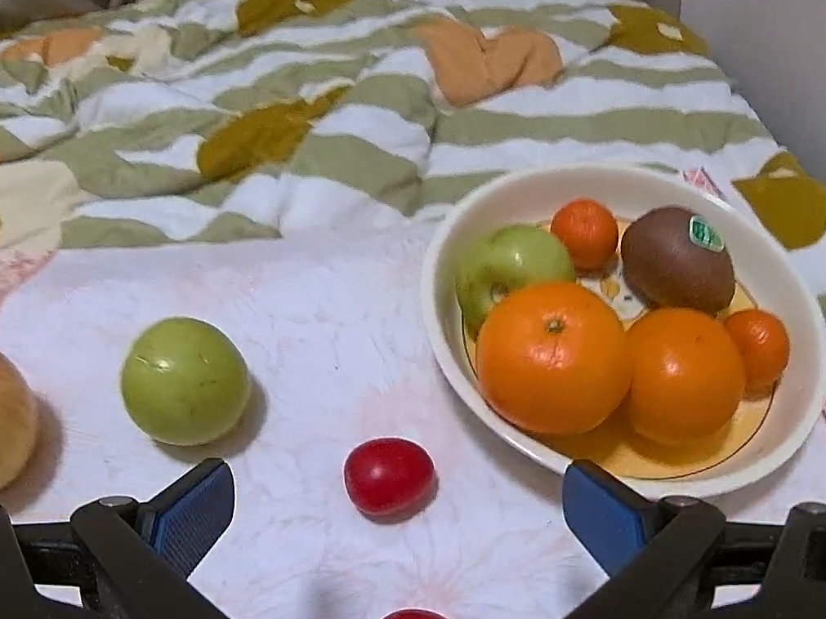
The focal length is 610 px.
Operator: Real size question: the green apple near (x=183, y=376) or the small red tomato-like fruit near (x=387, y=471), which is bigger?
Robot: The green apple.
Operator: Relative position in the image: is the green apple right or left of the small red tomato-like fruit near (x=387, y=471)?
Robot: Left.
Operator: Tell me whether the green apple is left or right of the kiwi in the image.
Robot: Left.
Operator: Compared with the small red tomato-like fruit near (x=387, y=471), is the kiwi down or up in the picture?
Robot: Up.
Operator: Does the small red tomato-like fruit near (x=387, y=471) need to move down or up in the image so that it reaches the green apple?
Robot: Up.
